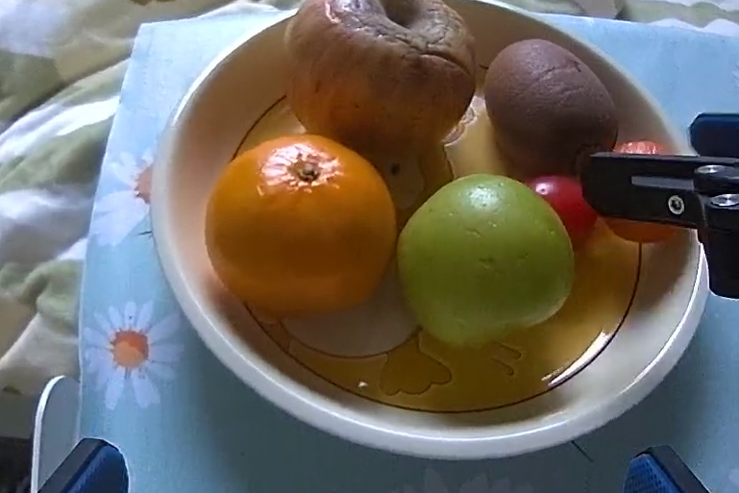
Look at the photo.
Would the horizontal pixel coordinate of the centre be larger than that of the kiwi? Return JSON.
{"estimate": "no"}
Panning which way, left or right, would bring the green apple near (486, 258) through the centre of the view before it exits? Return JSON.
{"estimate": "right"}
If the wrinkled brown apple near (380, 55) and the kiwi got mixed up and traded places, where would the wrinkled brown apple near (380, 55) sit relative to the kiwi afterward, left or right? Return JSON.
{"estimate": "right"}
